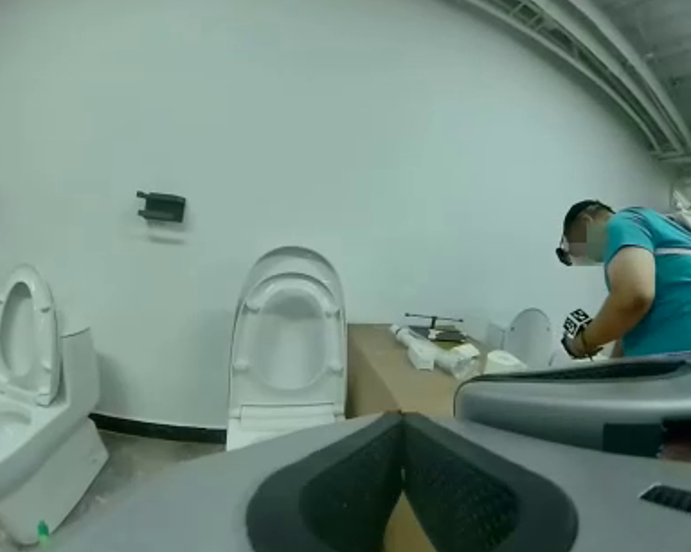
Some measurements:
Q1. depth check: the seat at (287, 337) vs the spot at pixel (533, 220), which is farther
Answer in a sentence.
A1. The spot at pixel (533, 220) sits farther back.

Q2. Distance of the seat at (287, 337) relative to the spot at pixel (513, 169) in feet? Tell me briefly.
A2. Best guess: 4.8 feet.

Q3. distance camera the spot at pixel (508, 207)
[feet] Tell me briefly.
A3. About 4.4 feet from the camera.

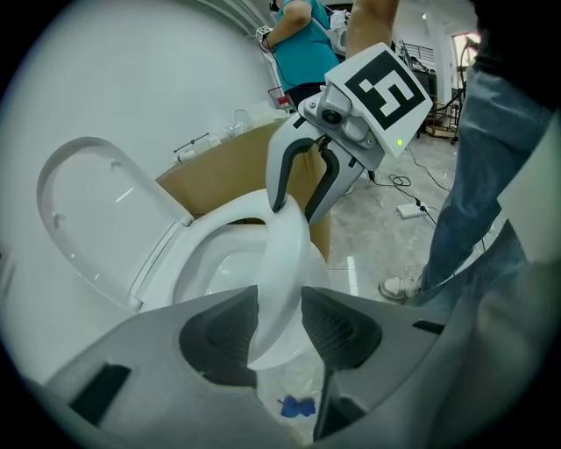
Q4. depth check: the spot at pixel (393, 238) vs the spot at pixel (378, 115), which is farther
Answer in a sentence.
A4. The spot at pixel (393, 238) sits farther back.

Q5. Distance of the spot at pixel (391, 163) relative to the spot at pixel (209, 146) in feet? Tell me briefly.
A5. Best guess: 5.7 feet.

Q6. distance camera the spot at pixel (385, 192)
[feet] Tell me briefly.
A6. About 3.0 feet from the camera.

